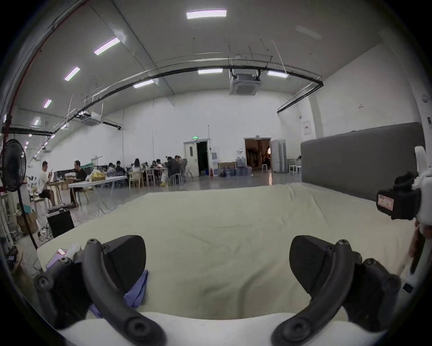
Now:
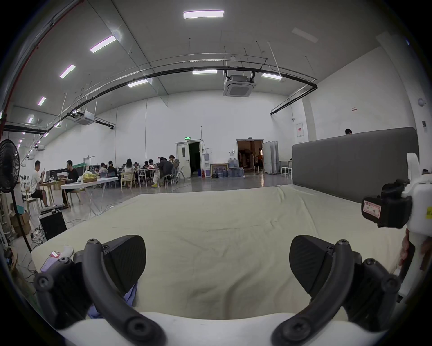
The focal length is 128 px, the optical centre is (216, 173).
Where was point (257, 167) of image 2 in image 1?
[265, 166]
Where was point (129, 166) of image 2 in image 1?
[137, 165]
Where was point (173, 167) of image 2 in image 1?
[181, 166]
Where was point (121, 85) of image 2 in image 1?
[126, 86]
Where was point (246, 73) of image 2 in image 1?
[251, 72]
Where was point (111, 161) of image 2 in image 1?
[118, 161]
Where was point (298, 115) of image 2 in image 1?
[305, 113]
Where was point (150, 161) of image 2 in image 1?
[158, 160]
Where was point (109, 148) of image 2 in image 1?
[116, 148]
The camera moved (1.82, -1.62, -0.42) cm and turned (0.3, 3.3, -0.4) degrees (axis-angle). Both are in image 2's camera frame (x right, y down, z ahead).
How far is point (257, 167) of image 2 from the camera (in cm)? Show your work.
Same point in image 1: (265, 166)
Lens distortion: small
Corrected for the turn = (265, 166) rotated by (-0.3, -3.3, 0.4) degrees = (257, 167)
Parallax in x = 257 − 257 = 0 px, too small to triangulate
Estimated depth ≈ 821.5 cm
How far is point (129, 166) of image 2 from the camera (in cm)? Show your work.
Same point in image 1: (137, 165)
Lens distortion: too large to triangulate
Estimated depth ≈ 449.5 cm
